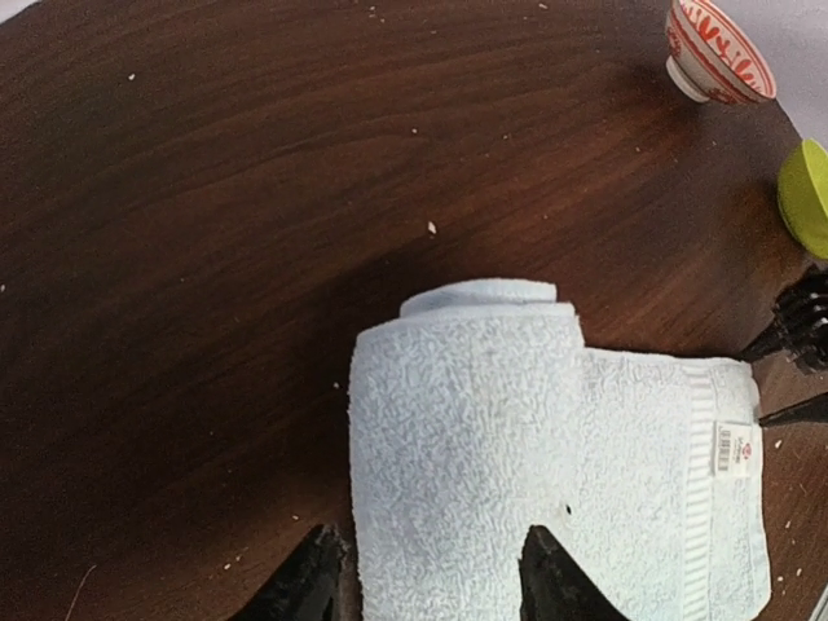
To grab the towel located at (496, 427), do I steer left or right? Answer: Right, I think.
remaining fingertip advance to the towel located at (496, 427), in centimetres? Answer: About 3.8 centimetres, forward only.
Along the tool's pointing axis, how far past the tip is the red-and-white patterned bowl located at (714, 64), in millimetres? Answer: About 218 millimetres along the axis.
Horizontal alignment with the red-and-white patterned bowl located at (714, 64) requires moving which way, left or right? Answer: Right!
